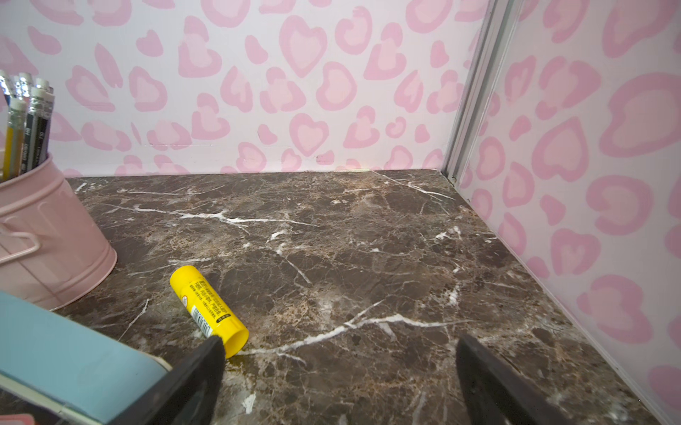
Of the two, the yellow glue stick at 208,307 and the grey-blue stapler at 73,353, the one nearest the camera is the grey-blue stapler.
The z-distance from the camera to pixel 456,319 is 23.0 centimeters.
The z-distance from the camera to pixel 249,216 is 34.2 centimeters.
